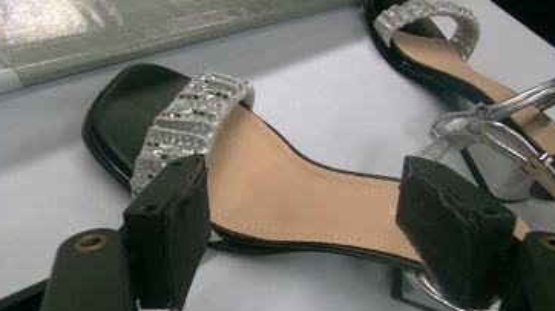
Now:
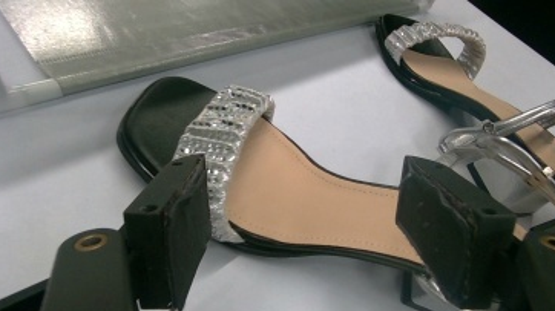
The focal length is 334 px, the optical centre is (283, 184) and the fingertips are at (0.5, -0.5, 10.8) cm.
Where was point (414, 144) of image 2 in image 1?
[405, 131]
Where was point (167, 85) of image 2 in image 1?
[138, 72]
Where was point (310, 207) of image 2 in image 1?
[292, 201]
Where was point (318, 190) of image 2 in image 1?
[302, 183]
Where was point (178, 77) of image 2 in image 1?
[150, 64]
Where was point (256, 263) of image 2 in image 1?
[236, 261]
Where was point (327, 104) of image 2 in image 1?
[312, 90]
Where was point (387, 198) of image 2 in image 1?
[375, 189]
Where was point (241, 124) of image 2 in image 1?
[214, 114]
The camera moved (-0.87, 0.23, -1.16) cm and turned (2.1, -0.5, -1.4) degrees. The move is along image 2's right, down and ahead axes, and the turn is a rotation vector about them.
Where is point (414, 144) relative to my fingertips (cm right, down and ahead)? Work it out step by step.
In image 1: (405, 131)
Lens distortion: small
Corrected for the turn = (405, 131) rotated by (-2.1, 0.5, 1.4) degrees = (409, 146)
Disparity in x = 409 - 414 = -5 px, too small to triangulate
Depth by eye ≈ 27.8 cm
Right of the camera = (x - centre x) × depth / focal length = (414 - 283) × 27.8 / 334 = 10.9 cm
Down from the camera = (y - centre y) × depth / focal length = (144 - 184) × 27.8 / 334 = -3.3 cm
Offset = (right, down, depth) - fingertips = (10.9, -3.3, 27.8) - (0.5, -0.5, 10.8) = (10.4, -2.8, 17.0) cm
Between the fingers? no
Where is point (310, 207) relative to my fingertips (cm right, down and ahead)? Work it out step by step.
In image 1: (292, 201)
Lens distortion: small
Corrected for the turn = (292, 201) rotated by (-2.1, 0.5, 1.4) degrees = (294, 214)
Disparity in x = 294 - 310 = -16 px
Pixels from centre = 294 - 283 = 11 px
Depth = (focal length × move right - pixels from centre × move ahead) / disparity = (334 × (-0.87) - 11 × (-1.16)) / (-16) = (-290.58 - (-12.76)) / (-16) = -277.82 / (-16) = 17.4 cm
Right of the camera = (x - centre x) × depth / focal length = (310 - 283) × 17.4 / 334 = 1.4 cm
Down from the camera = (y - centre y) × depth / focal length = (207 - 184) × 17.4 / 334 = 1.2 cm
Offset = (right, down, depth) - fingertips = (1.4, 1.2, 17.4) - (0.5, -0.5, 10.8) = (0.9, 1.7, 6.6) cm
Between the fingers? no
